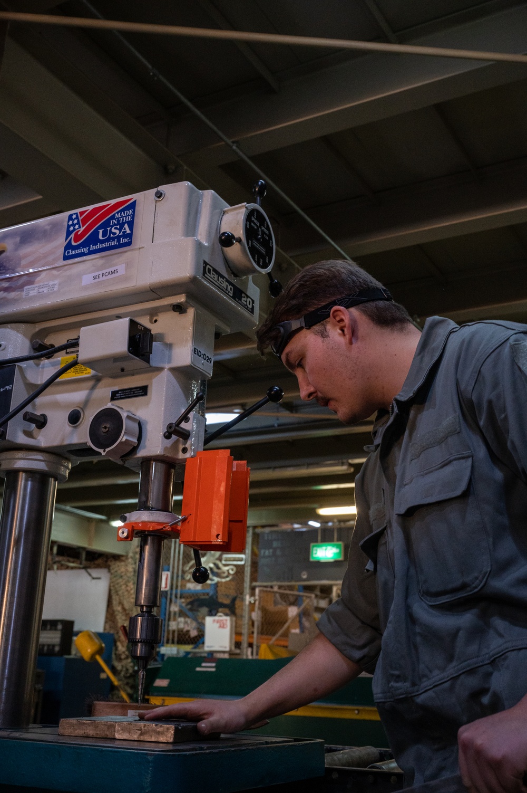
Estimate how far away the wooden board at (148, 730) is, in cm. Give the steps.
Edges: (59, 722), (219, 734)
Real size across the view ~ 24.7 cm
Apparent size = sqrt((219 - 59)**2 + (734 - 722)**2) = 160 px
Focal length ~ 700 px
Depth = focal length * real size / apparent size = 700 * 24.7 / 160 = 108.1 cm
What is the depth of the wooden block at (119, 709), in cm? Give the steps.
Edges: (91, 708), (155, 708)
Real size across the view ~ 11.7 cm
Apparent size = 155 - 91 = 64 px
Depth = focal length * real size / apparent size = 700 * 11.7 / 64 = 128.0 cm
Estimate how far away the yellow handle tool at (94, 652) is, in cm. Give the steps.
Edges: (86, 630), (128, 703)
Real size across the view ~ 31.5 cm
Apparent size = sqrt((128 - 86)**2 + (703 - 630)**2) = 84 px
Depth = focal length * real size / apparent size = 700 * 31.5 / 84 = 262.5 cm
